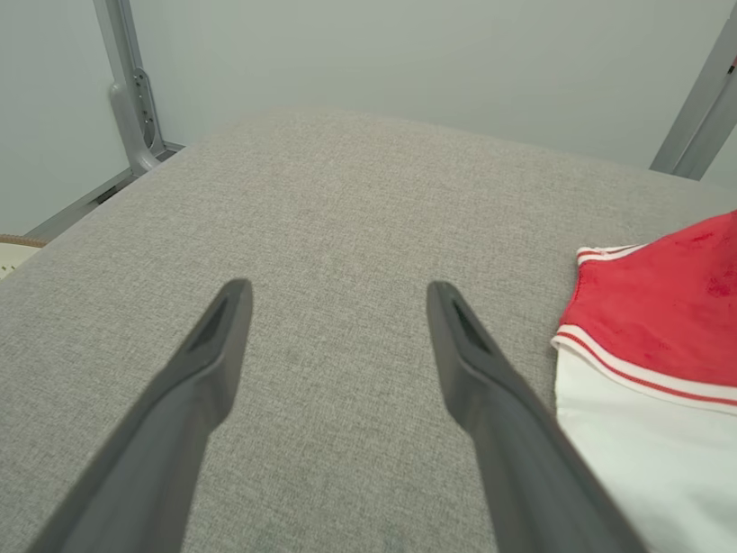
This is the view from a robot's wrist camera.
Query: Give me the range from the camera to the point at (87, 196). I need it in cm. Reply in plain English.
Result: Along the camera's viewing axis, the point at (87, 196) is 76.6 cm out.
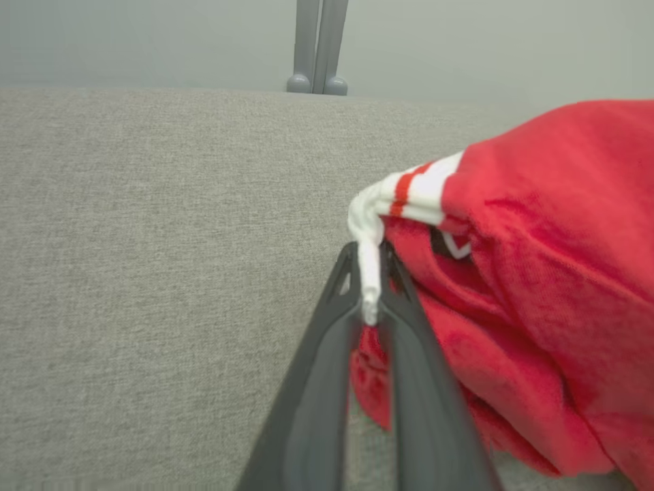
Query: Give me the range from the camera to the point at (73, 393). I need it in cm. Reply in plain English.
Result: Along the camera's viewing axis, the point at (73, 393) is 13.0 cm out.
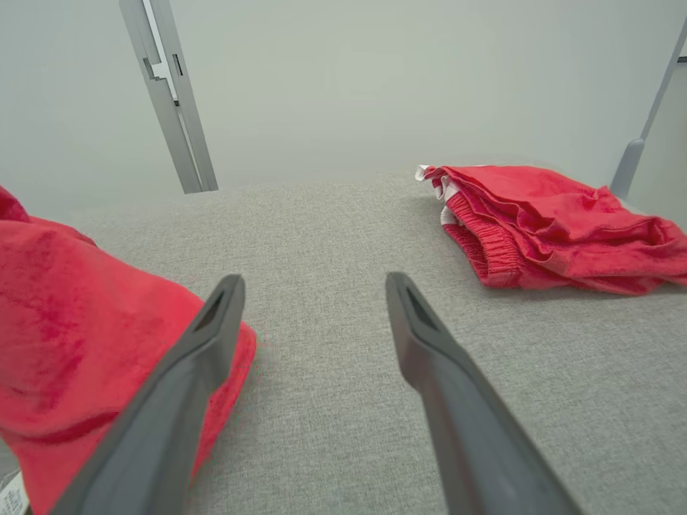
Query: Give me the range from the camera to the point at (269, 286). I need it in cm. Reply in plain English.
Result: Along the camera's viewing axis, the point at (269, 286) is 27.0 cm out.
